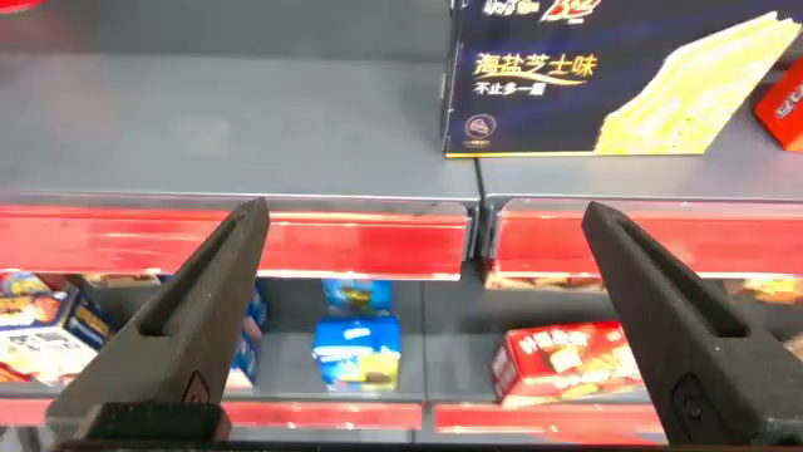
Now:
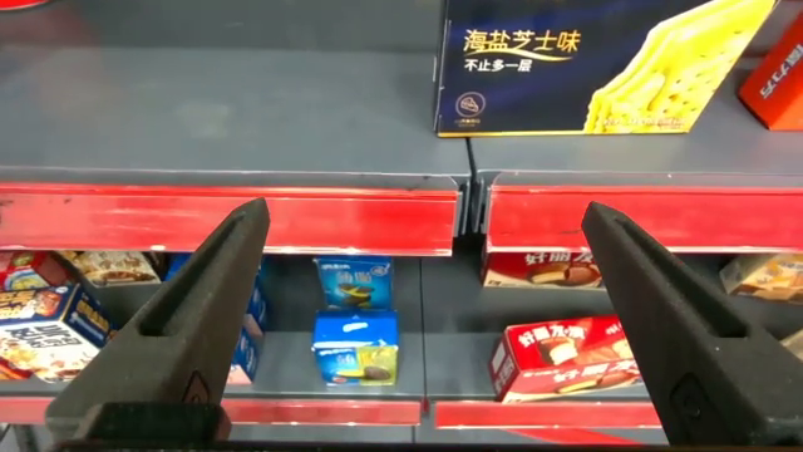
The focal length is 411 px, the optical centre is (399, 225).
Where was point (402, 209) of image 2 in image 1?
[409, 234]
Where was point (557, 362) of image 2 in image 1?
[558, 368]
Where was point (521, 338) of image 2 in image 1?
[522, 343]
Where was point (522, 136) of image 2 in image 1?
[532, 156]
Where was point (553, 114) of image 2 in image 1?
[565, 136]
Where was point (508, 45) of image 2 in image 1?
[522, 69]
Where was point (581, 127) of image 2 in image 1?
[592, 148]
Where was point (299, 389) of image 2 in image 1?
[299, 392]
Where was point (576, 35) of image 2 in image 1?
[592, 60]
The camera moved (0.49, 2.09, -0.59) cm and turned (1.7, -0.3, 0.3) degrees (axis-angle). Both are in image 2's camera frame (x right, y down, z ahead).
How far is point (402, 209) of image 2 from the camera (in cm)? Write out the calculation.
Match in image 1: (409, 234)
Lens distortion: small
Without the rotation = (409, 234) rotated by (-1.7, 0.3, -0.3) degrees = (411, 246)
Disparity in y = 246 - 209 = 37 px
Pixels from centre = 246 - 225 = 21 px
Depth = (focal length · move down - pixels from centre · move ahead) / disparity = (411 · 2.09 - 21 · (-0.59)) / 37 = (858.99 - (-12.39)) / 37 = 871.38 / 37 = 23.6 cm
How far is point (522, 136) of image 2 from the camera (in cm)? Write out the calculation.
Match in image 1: (532, 156)
Lens distortion: small
Without the rotation = (532, 156) rotated by (-1.7, 0.3, -0.3) degrees = (533, 168)
Disparity in y = 168 - 136 = 32 px
Pixels from centre = 168 - 225 = -57 px
Depth = (focal length · move down - pixels from centre · move ahead) / disparity = (411 · 2.09 - (-57) · (-0.59)) / 32 = (858.99 - 33.63) / 32 = 825.36 / 32 = 25.8 cm
